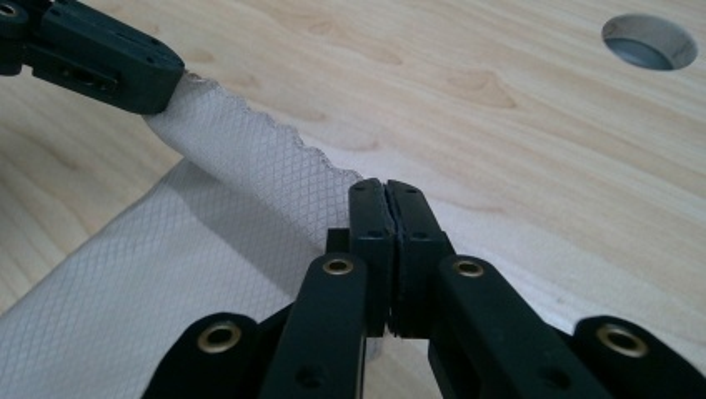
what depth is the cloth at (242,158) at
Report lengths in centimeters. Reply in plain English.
The distance from the camera to the cloth at (242,158) is 12.3 centimeters.
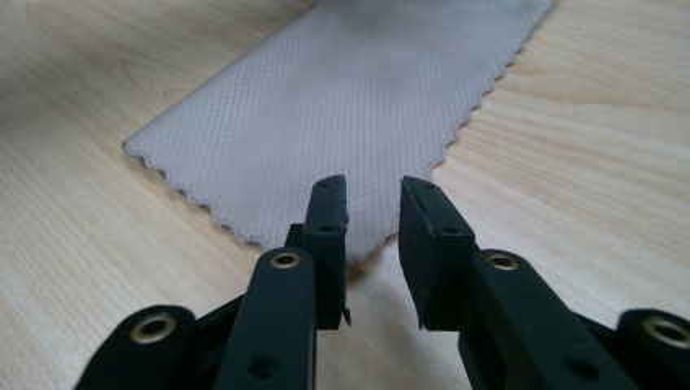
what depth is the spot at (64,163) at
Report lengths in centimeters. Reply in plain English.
The distance from the camera to the spot at (64,163) is 16.5 centimeters.
